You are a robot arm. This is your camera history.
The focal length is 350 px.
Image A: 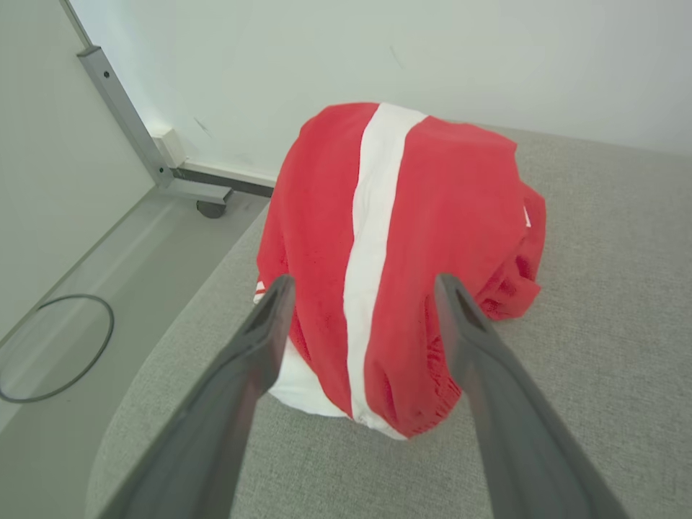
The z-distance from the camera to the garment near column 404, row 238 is 0.17 meters.
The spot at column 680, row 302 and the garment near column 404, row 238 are 0.21 meters apart.
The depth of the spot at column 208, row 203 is 0.85 meters.
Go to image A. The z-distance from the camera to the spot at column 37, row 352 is 0.67 meters.
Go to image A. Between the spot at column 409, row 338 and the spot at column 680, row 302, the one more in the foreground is the spot at column 409, row 338.
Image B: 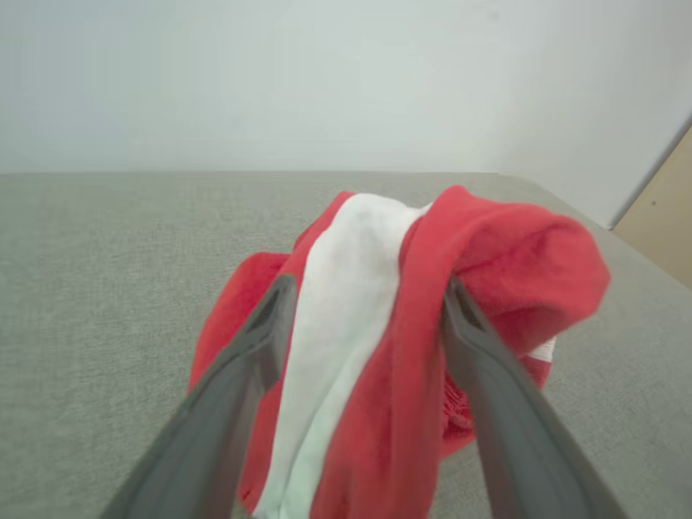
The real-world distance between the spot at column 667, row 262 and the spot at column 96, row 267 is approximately 1.47 meters.
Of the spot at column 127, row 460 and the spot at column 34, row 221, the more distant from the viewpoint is the spot at column 34, row 221.
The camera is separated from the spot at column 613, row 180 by 0.98 meters.
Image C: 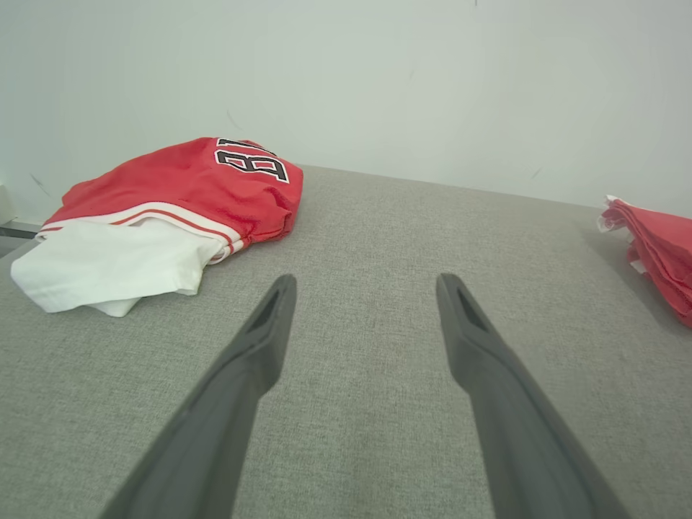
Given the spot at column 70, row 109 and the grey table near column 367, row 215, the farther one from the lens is the spot at column 70, row 109.
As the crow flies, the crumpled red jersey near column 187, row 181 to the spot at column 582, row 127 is 0.65 meters.
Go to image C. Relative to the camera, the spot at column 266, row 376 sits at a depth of 0.08 meters.
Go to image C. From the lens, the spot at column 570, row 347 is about 0.23 meters away.
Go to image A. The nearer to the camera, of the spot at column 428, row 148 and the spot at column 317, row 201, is the spot at column 428, row 148.
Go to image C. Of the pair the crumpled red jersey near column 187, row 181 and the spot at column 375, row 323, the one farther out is the crumpled red jersey near column 187, row 181.
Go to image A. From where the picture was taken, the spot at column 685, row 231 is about 0.26 meters away.
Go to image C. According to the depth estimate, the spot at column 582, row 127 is 0.60 meters from the camera.
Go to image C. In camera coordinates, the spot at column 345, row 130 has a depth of 0.65 meters.
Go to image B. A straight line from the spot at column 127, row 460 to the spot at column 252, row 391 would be 0.10 meters long.
